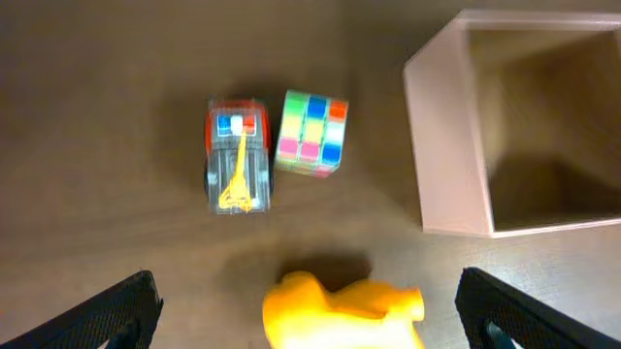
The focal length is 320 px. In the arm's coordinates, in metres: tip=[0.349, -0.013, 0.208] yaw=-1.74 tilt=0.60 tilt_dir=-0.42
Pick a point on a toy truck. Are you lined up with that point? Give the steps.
Toy truck: pixel (236, 154)
Going straight down, the gripper lands at: (273, 235)
Offset right in the picture ≈ -0.034 m
Offset up in the picture ≈ 0.066 m
Picture right, in the arm's axes = (cos(yaw), sin(yaw)) = (cos(-1.74), sin(-1.74)) = (-0.168, -0.986)
Picture up, in the arm's axes = (-sin(yaw), cos(yaw)) = (0.986, -0.168)
Move = offset right × picture right + offset up × picture up = -0.034 × (-0.168, -0.986) + 0.066 × (0.986, -0.168) = (0.071, 0.022) m
Goal = tip + move = (0.349, -0.013) + (0.071, 0.022) = (0.420, 0.009) m
Length of the move = √(0.071² + 0.022²) = 0.074 m
Lined up (within 0.02 m)? 0.074 ≥ 0.02, so no
